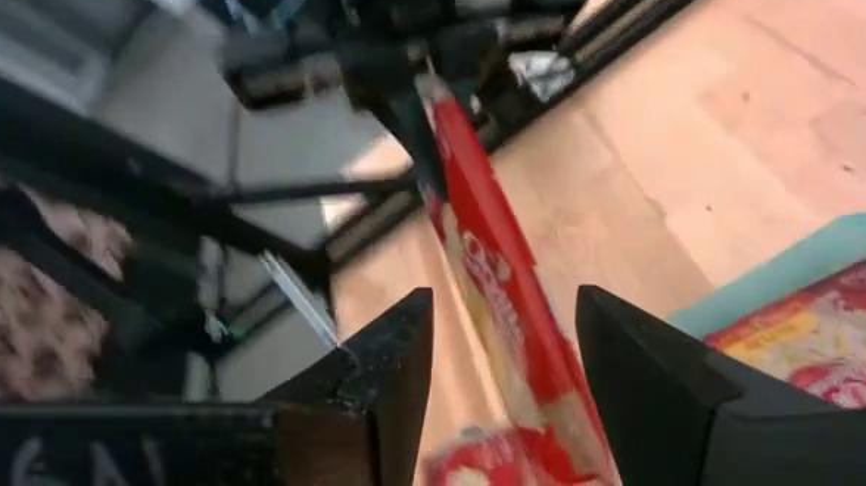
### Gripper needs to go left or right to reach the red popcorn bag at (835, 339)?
right

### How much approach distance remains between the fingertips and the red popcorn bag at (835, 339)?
178 mm

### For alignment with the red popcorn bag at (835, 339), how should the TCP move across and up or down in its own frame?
246 mm to the right, then 130 mm down

